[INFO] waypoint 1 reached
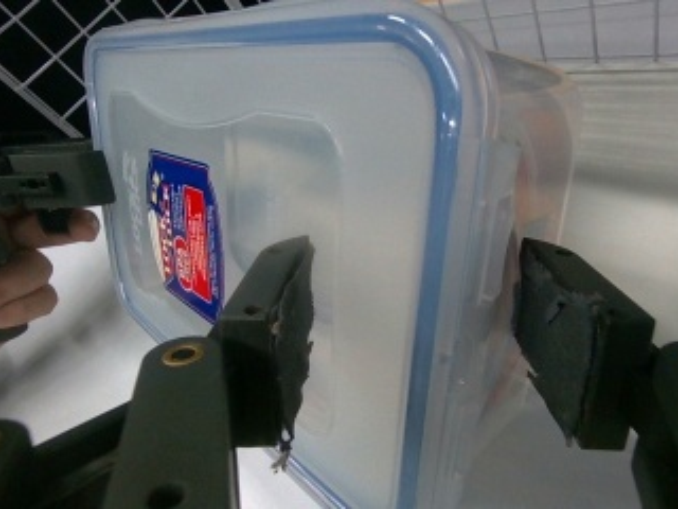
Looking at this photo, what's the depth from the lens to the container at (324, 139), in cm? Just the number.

9.1

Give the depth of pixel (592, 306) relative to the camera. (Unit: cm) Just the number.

7.0

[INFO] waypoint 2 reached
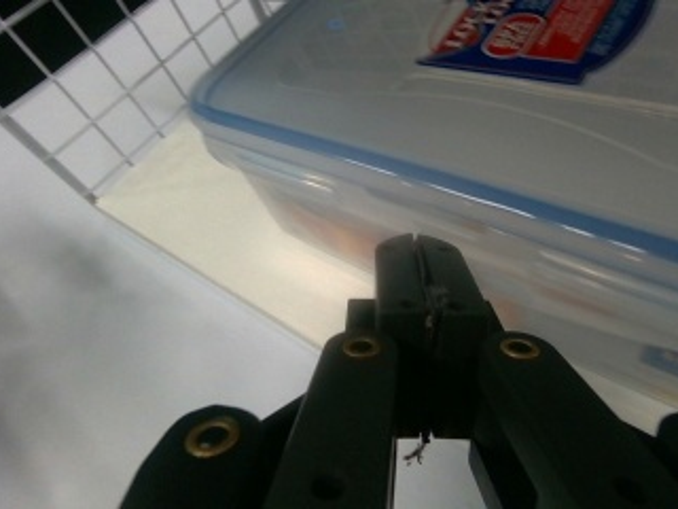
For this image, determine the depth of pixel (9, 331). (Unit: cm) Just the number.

23.5

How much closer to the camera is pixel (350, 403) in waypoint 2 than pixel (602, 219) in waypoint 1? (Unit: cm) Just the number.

10.3

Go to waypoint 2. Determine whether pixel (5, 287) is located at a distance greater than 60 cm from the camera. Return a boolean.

False

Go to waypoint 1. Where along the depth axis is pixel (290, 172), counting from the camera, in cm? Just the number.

10.3

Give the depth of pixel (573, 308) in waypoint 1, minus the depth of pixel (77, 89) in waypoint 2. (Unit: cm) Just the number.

-31.0

